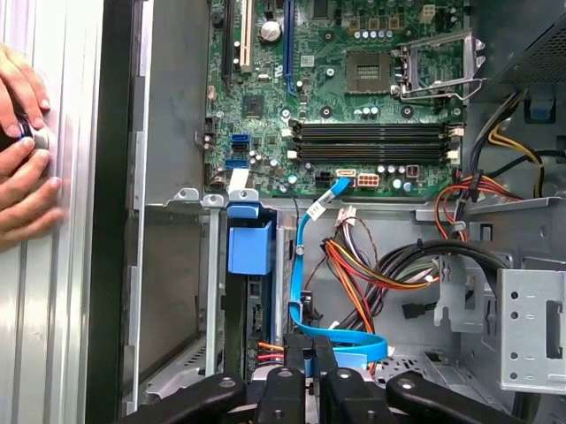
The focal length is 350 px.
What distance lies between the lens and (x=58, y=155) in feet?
1.290

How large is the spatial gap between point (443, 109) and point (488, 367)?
8.86 inches

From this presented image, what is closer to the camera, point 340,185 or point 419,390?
point 419,390

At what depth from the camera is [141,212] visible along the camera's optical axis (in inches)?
7.88

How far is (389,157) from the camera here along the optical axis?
12.82 inches

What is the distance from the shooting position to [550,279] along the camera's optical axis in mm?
175

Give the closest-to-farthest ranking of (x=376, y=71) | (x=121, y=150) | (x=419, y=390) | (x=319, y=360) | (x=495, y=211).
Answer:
1. (x=419, y=390)
2. (x=319, y=360)
3. (x=121, y=150)
4. (x=495, y=211)
5. (x=376, y=71)

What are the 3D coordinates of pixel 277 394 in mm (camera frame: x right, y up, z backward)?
(-2, -51, -99)

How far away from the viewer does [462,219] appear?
1.010 feet

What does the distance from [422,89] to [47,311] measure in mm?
457

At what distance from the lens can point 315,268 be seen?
341 millimetres

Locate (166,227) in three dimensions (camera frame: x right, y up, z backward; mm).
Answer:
(-95, -9, -284)

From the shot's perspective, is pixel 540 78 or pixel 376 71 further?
pixel 376 71

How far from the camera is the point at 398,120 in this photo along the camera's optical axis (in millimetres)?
331

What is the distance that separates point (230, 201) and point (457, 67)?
0.863 feet

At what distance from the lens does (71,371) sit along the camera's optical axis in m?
0.383

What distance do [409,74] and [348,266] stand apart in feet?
0.627

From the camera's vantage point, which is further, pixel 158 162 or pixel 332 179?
pixel 332 179

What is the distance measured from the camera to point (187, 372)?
23.9 centimetres

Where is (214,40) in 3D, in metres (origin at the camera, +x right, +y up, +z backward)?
(-0.071, 0.182, -0.359)

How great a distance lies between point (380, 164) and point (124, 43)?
0.231 meters

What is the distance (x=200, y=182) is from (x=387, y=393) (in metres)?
0.286

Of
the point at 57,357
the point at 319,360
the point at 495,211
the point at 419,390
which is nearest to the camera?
the point at 419,390
